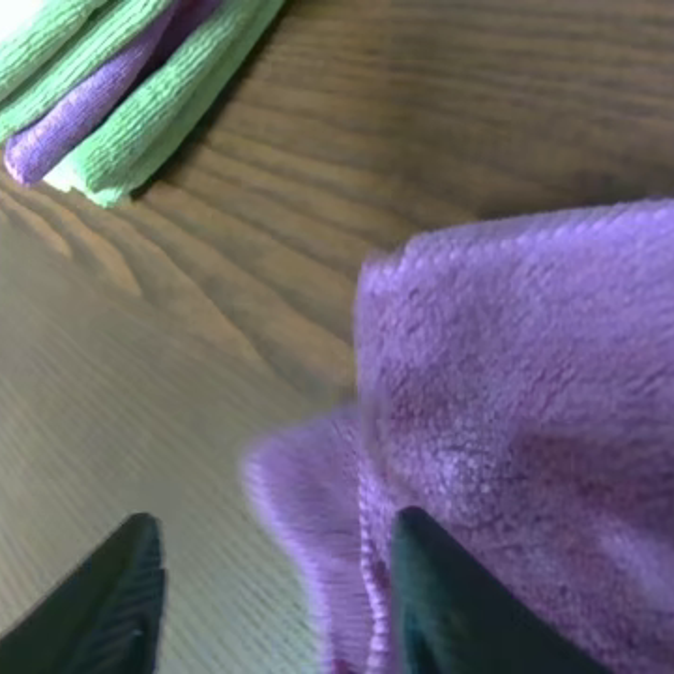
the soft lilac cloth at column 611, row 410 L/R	right
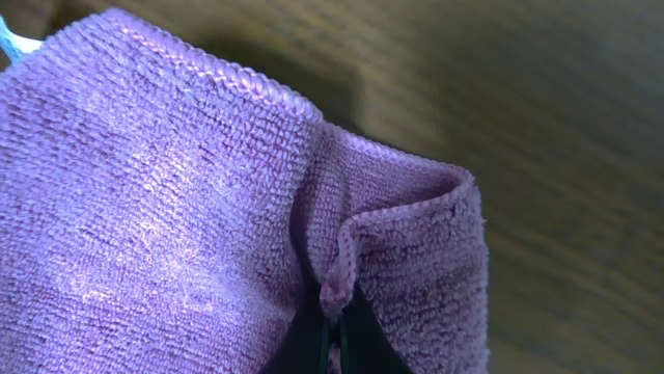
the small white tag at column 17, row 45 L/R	left
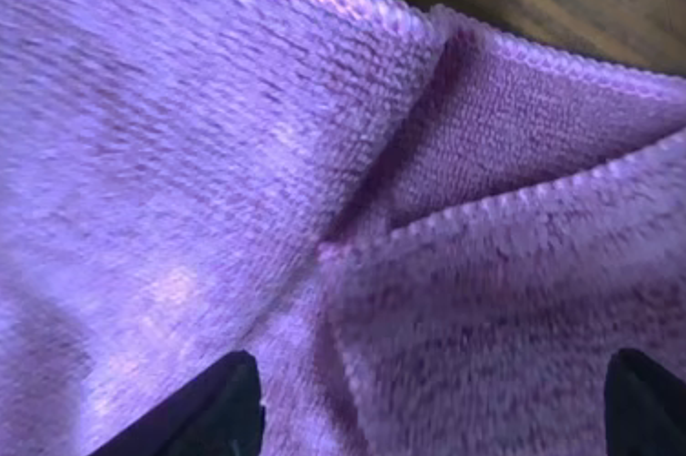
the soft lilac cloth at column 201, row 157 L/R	left
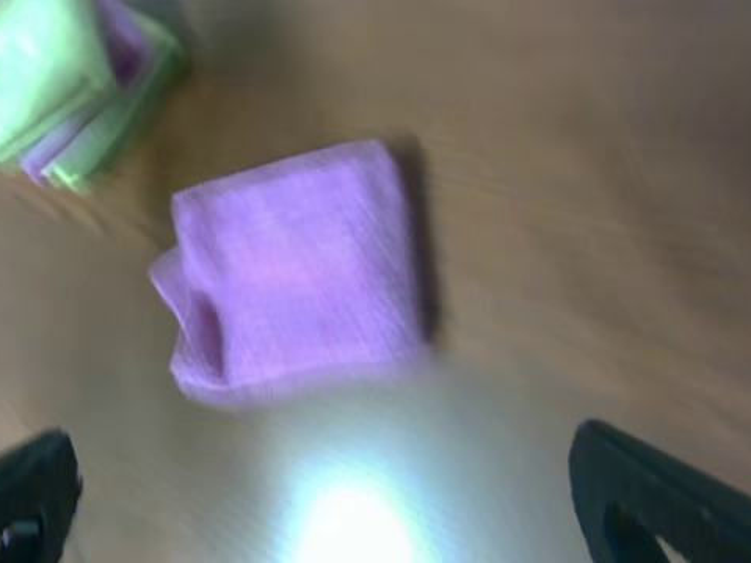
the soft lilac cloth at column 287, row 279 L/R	left
